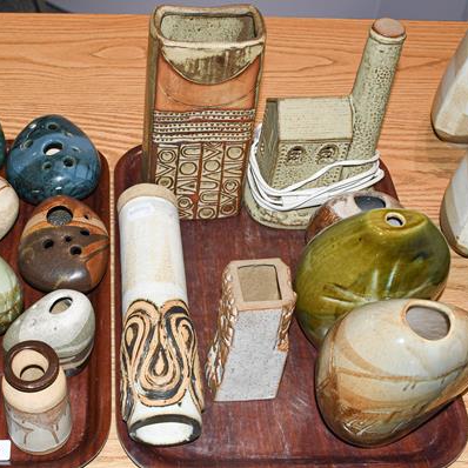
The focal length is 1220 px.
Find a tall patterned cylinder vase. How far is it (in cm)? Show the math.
Location: (155, 322)
Opposite edges: (144, 184), (167, 445)
Apparent size = √((167 − 144)² + (445 − 184)²) = 262 px
True size ≈ 27.4 cm
Depth = focal length × true size ÷ apparent size = 1220 × 27.4 ÷ 262 = 127.6 cm
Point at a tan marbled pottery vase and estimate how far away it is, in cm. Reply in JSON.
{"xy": [396, 367], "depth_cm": 115.1}
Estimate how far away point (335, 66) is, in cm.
176.5
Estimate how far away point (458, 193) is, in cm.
143.5
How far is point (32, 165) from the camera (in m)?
1.42
